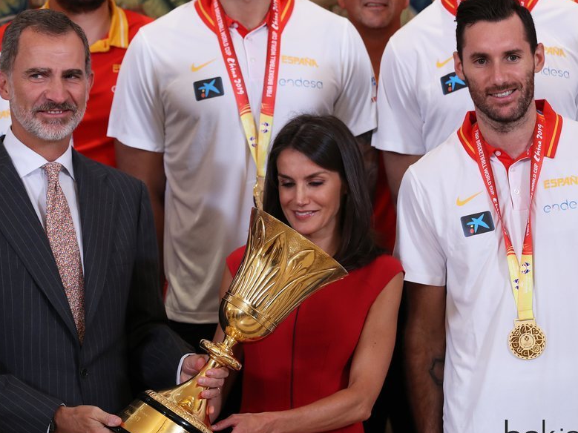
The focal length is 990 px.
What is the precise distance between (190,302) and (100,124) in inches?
35.6

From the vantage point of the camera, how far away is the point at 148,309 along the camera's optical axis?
2.87m

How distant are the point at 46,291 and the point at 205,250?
123 cm

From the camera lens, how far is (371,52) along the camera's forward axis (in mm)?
4425

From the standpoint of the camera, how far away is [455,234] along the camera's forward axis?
2953mm

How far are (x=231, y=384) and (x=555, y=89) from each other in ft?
5.07

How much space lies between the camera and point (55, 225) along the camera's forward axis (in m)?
2.60

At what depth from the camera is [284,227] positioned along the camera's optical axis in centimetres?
254

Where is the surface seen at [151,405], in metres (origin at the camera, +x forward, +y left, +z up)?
(2.40, 0.33, -0.46)

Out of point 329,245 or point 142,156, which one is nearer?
point 329,245

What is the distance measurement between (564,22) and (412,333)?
4.34 ft

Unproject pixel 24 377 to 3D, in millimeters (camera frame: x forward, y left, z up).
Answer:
(2539, 686, -418)

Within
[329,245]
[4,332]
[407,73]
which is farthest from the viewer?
[407,73]

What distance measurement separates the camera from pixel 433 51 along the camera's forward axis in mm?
3587

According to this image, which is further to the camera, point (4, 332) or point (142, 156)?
point (142, 156)

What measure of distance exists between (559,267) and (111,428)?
53.5 inches

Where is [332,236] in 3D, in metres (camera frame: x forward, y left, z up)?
(3.05, -0.13, -0.06)

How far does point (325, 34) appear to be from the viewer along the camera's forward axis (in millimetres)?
3758

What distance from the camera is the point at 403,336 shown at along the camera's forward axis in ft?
10.6

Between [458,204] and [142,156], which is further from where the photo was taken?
[142,156]

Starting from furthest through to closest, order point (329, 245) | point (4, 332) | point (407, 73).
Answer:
point (407, 73) → point (329, 245) → point (4, 332)

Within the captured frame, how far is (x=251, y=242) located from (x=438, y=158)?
0.75m

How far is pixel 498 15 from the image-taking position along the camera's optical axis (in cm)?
303
